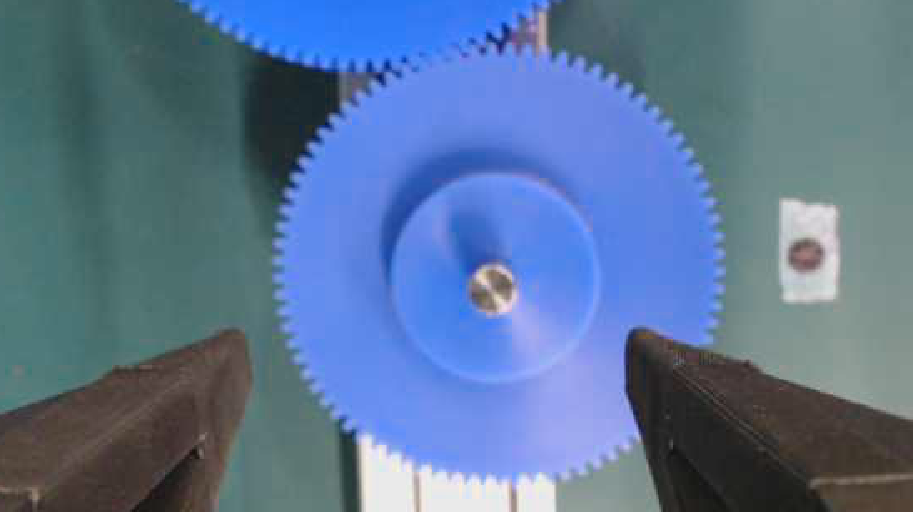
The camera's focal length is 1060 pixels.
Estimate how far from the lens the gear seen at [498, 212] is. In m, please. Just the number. 0.275
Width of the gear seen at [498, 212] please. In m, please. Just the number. 0.120
